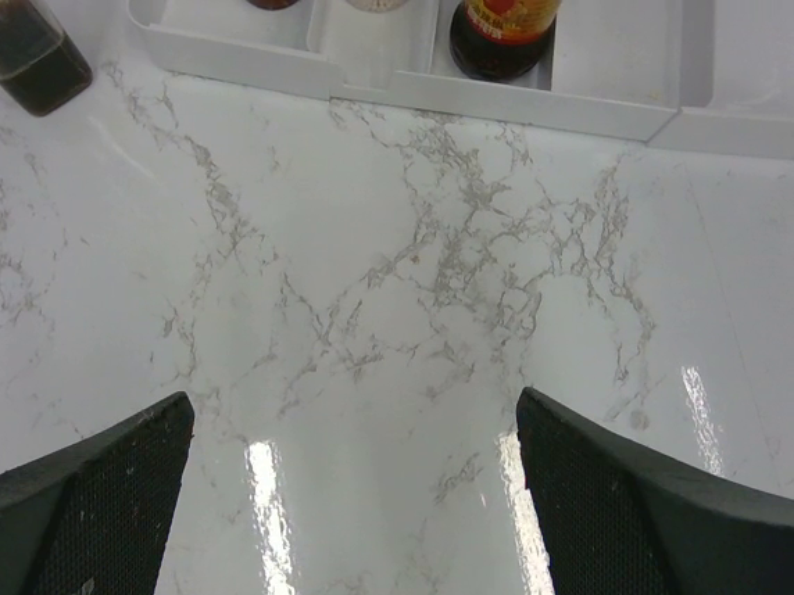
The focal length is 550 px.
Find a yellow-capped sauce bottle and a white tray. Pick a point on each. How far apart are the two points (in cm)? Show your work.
Yellow-capped sauce bottle: at (503, 38), depth: about 33.5 cm
White tray: at (662, 72), depth: about 38.4 cm
Gap in the image plane: about 12.8 cm
Depth gap = 38.4 - 33.5 = 4.9 cm
Straight-line distance = sqrt(gap in the image plane^2 + depth gap^2) = sqrt(12.8^2 + 4.9^2) = 13.7 cm
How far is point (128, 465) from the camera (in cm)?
11.0
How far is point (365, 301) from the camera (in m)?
0.356
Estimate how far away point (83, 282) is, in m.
0.355
